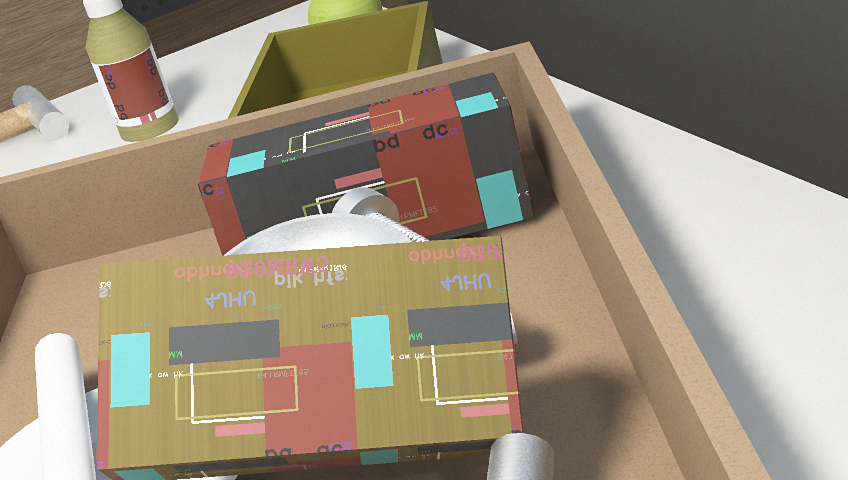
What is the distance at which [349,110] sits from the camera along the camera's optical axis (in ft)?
2.516

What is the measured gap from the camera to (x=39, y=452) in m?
0.628

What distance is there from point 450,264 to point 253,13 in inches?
137.72

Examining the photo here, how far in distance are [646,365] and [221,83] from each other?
0.665 meters

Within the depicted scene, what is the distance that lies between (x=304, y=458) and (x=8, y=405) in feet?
0.928

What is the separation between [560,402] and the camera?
581mm

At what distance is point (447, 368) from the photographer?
1.625 ft

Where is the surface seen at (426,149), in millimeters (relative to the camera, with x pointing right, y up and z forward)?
(2, 55, 710)

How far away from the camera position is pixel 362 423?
48.6 centimetres

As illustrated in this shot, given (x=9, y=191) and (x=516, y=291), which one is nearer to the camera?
(x=516, y=291)

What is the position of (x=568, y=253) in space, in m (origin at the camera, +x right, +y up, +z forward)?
(0.086, -0.008, 0.699)

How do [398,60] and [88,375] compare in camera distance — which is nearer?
[88,375]

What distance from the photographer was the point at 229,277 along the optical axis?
508 mm

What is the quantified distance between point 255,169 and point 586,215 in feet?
0.677

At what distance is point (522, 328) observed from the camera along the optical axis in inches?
25.31

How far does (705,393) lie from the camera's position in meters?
0.451

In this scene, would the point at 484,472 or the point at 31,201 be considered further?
the point at 31,201
